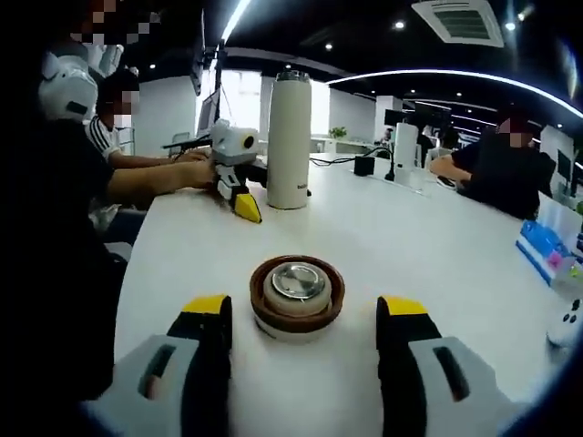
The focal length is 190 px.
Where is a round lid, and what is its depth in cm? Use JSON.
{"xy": [294, 279], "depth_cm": 11.0}
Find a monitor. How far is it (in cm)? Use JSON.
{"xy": [211, 102], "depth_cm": 78.7}
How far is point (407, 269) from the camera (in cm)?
16.9
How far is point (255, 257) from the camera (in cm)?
18.3
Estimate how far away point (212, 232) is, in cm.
21.8
